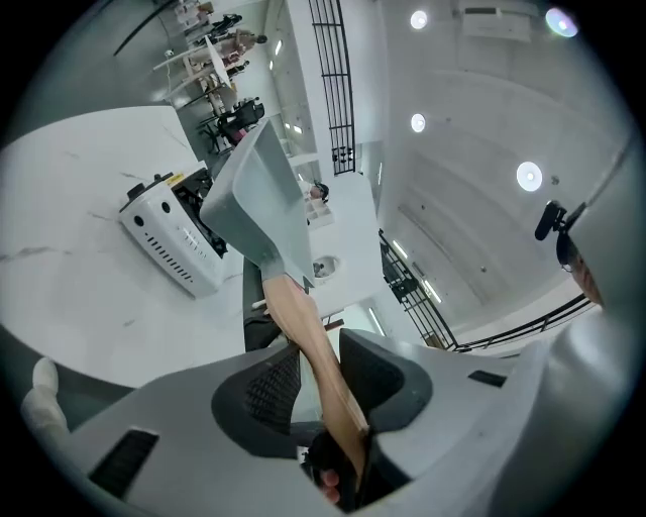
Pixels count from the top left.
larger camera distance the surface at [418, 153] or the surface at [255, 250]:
the surface at [418, 153]
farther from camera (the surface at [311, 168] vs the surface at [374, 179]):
the surface at [374, 179]
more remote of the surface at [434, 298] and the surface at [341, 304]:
the surface at [434, 298]
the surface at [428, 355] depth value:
6 centimetres
